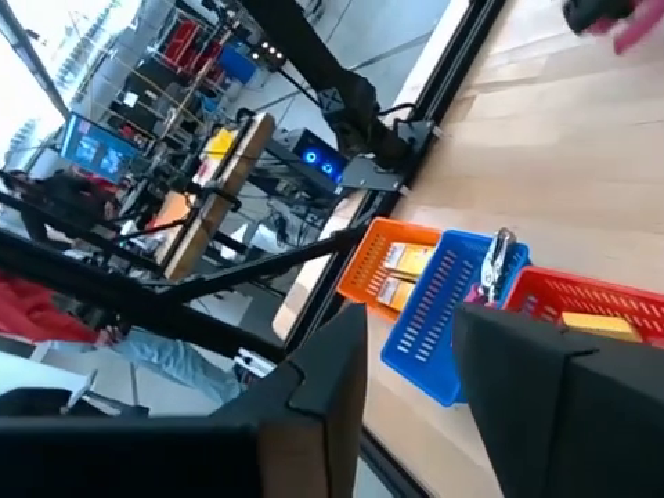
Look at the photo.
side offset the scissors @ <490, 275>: right: 9.2cm
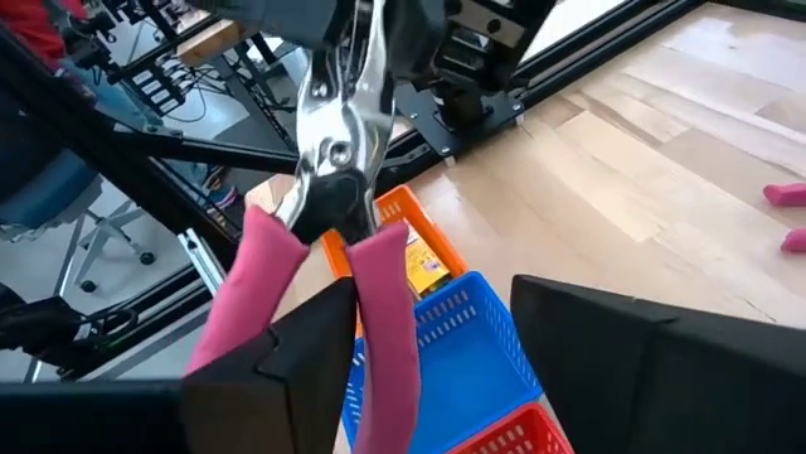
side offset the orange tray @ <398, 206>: left: 1.4cm
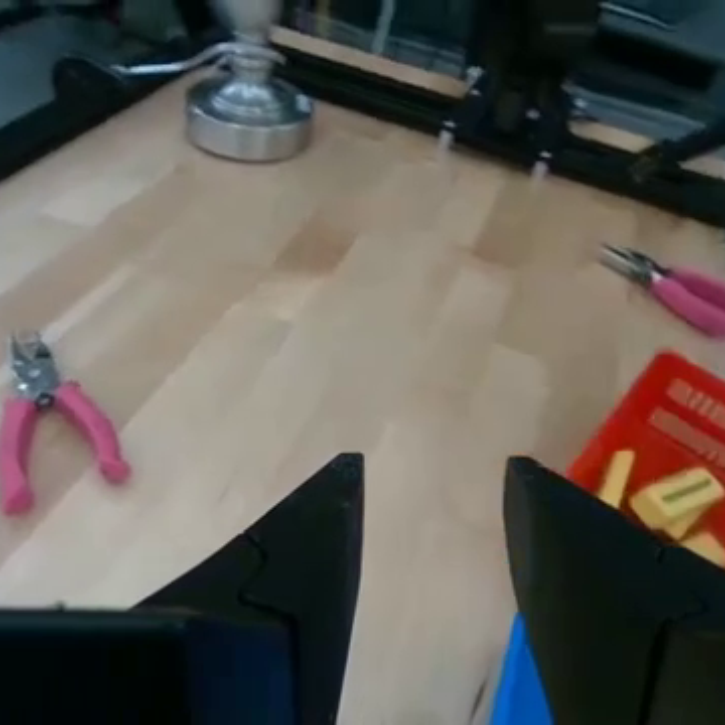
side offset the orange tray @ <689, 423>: right: 19.1cm
